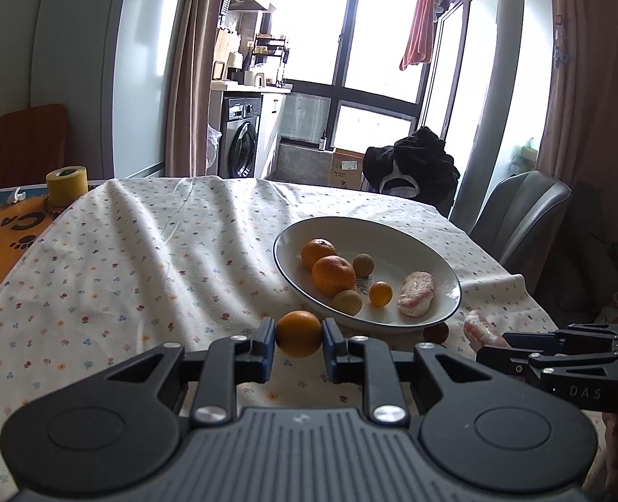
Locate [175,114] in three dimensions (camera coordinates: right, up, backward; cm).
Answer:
(-55.2, 57.2, -109.4)

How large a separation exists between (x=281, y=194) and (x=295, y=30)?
2774 mm

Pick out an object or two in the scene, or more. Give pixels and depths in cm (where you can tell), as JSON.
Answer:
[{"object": "wrapped pomelo wedge", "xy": [416, 294], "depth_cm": 30.0}, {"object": "yellow tape roll", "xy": [67, 184], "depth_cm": 37.9}, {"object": "white bowl", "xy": [439, 266], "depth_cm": 34.8}, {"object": "grey chair", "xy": [520, 221]}, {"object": "small red fruit", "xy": [436, 332]}, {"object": "orange mat", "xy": [0, 240]}]

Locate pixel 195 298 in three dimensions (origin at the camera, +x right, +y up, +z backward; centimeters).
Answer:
(-10.9, -4.6, -27.7)

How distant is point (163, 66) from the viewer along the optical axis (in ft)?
3.06

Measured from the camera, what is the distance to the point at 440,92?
2.08 metres

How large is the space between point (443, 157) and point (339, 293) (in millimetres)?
1228

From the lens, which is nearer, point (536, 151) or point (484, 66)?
point (536, 151)

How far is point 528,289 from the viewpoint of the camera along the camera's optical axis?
1.13m

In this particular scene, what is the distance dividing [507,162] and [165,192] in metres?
1.43

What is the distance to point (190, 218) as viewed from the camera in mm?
416

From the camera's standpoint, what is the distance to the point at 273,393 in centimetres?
20.4

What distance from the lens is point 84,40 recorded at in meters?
0.62

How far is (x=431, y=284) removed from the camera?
12.23 inches

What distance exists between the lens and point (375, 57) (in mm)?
2377

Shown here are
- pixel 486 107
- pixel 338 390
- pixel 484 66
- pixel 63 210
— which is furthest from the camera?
pixel 484 66

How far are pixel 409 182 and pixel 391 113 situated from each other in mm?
1732

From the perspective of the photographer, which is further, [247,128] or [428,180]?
[247,128]
